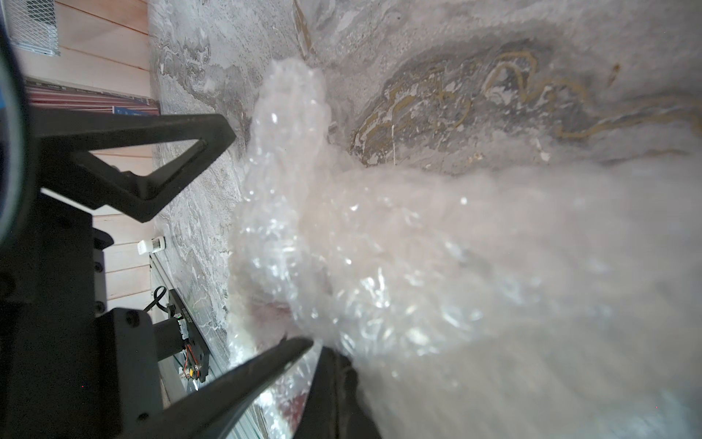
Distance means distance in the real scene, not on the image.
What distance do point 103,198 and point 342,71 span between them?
15.5cm

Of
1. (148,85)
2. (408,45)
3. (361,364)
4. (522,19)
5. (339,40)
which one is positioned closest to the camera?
(361,364)

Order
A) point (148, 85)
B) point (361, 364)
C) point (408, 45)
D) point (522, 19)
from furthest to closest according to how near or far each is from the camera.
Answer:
point (148, 85) → point (408, 45) → point (522, 19) → point (361, 364)

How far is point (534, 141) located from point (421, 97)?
5.9 cm

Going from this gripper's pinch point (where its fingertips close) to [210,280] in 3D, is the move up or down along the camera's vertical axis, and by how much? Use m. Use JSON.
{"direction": "down", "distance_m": 0.044}

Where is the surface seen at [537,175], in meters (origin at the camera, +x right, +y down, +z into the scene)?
(0.086, -0.016, 0.105)

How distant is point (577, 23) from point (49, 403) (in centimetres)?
22.0

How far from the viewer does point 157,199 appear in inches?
5.24

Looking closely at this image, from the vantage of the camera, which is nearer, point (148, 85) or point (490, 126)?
point (490, 126)

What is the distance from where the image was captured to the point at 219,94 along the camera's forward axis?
0.31 m

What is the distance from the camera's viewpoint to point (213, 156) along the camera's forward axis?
0.422ft

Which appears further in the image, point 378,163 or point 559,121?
point 378,163

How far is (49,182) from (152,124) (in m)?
0.05

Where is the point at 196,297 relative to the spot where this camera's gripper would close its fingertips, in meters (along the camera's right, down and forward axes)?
(-0.250, 0.084, 0.342)

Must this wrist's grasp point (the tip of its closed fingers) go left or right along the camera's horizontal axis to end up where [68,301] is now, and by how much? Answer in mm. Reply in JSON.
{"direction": "left", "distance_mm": 102}

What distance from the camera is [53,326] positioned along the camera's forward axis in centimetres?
8.5

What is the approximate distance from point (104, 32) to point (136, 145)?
600 millimetres

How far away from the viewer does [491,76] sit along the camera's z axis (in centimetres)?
11.5

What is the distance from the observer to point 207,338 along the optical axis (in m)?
0.42

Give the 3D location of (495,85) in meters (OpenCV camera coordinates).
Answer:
(0.074, -0.057, 0.115)

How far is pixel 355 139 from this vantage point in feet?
0.56

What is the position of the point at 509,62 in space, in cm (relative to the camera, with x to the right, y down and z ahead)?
(7.8, -6.4, 11.0)

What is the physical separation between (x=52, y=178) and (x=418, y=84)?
17.5cm

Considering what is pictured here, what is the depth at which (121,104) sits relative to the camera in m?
0.45

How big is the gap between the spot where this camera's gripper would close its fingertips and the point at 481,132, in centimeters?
11.6

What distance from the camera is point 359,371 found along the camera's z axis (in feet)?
0.27

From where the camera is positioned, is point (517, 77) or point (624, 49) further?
point (517, 77)
